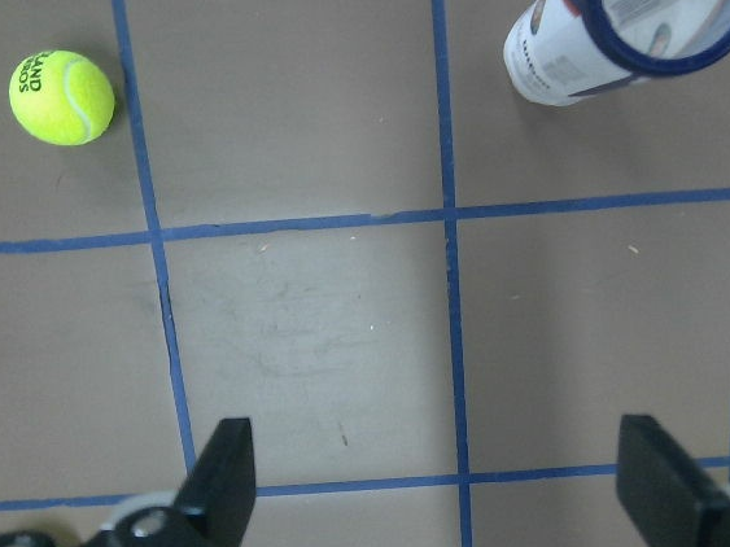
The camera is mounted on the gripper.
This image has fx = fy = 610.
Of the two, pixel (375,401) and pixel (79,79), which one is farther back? pixel (375,401)
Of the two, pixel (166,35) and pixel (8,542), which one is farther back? pixel (166,35)
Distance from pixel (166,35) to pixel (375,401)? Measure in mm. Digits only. 336
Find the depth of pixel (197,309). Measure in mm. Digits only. 512
